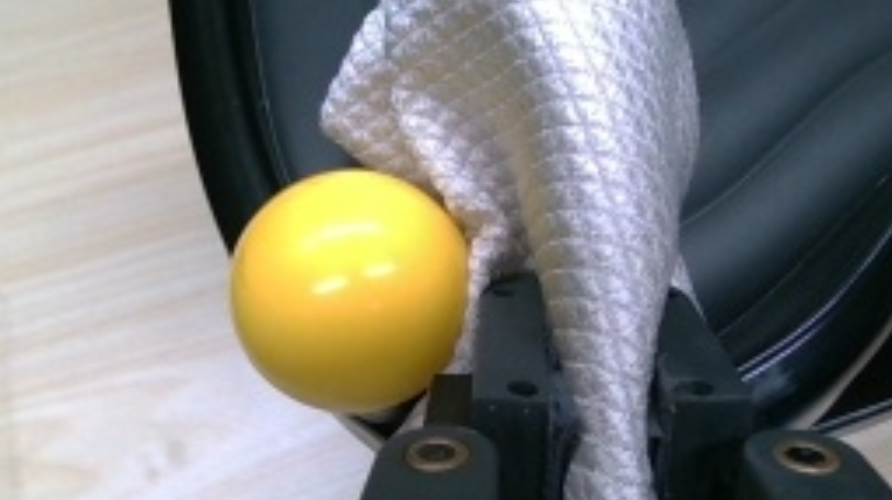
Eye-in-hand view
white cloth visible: Y
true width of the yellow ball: 0.035 m
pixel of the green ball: Green ball not found
